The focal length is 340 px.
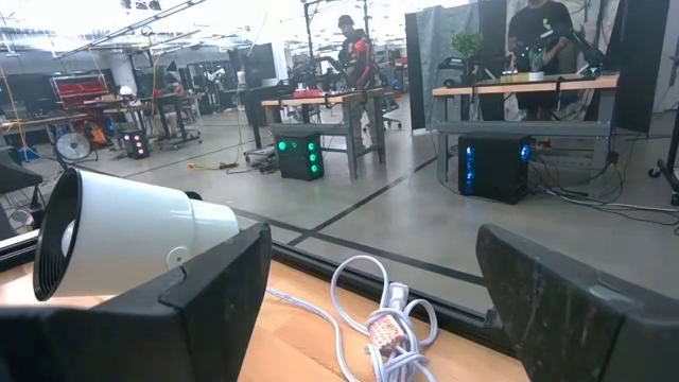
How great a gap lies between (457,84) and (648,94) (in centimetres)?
162.3

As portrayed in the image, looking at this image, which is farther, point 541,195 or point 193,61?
point 193,61

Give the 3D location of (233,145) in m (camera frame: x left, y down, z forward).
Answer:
(1.585, -0.699, 5.277)

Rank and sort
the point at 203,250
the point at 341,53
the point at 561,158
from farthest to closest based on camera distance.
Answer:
the point at 341,53, the point at 561,158, the point at 203,250

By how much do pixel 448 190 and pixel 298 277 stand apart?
2.698 meters

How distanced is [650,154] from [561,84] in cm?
147.0

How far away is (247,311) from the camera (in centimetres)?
9.0

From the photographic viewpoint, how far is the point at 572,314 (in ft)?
0.222

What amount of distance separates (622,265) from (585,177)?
4.428 ft

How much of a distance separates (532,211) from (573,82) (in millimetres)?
894

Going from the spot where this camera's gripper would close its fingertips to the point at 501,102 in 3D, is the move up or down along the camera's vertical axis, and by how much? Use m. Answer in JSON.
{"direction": "up", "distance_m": 0.762}

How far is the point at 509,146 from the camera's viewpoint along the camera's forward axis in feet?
8.215

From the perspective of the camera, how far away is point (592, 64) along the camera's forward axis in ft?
8.023

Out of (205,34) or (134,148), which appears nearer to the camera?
(205,34)

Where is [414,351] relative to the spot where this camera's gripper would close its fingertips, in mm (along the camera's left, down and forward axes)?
(-51, 111, 168)

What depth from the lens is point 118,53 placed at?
4707 mm

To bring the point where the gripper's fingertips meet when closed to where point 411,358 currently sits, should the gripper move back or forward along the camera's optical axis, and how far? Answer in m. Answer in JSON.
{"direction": "forward", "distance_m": 0.162}

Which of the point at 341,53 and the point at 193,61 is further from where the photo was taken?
the point at 193,61

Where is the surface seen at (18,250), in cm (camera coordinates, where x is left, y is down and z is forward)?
(54.2, 10.1, 58.1)

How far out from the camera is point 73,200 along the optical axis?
1.033 ft

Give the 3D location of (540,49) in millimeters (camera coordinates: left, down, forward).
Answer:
(-1469, -1029, 2473)

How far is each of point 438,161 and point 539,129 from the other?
0.905m

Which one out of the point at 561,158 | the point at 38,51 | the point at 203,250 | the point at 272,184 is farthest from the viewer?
the point at 38,51

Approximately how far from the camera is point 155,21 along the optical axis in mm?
4626

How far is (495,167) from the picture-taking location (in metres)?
2.593

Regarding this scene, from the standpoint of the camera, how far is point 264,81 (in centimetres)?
423.9

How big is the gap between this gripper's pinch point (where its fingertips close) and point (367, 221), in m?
2.448
